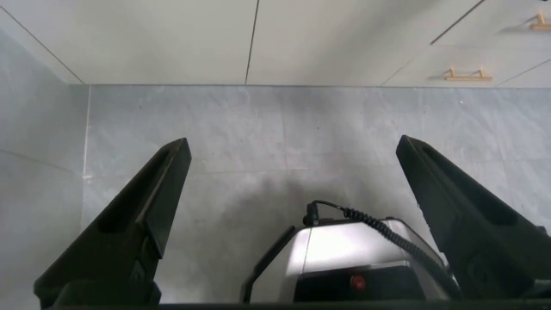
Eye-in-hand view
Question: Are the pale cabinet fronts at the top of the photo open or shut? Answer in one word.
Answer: Shut

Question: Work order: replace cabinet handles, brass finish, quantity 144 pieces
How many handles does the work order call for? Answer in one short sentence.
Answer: The work order calls for 144 pieces.

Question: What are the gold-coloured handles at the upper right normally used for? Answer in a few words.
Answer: Pulling drawers or cabinets open

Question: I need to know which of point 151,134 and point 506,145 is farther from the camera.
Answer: point 506,145

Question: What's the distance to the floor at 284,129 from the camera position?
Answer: 33.2 inches

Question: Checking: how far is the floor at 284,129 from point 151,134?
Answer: 14.7 inches

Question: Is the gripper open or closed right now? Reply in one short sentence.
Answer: The gripper is open.

